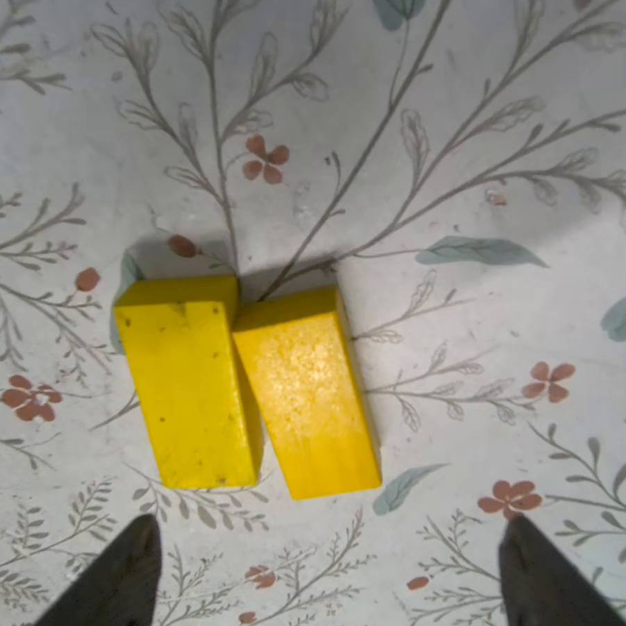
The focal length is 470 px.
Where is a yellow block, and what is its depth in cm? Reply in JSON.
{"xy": [293, 339], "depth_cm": 12.5}
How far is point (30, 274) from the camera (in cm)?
13.7
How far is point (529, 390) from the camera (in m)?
0.14
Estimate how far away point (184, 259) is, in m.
0.13
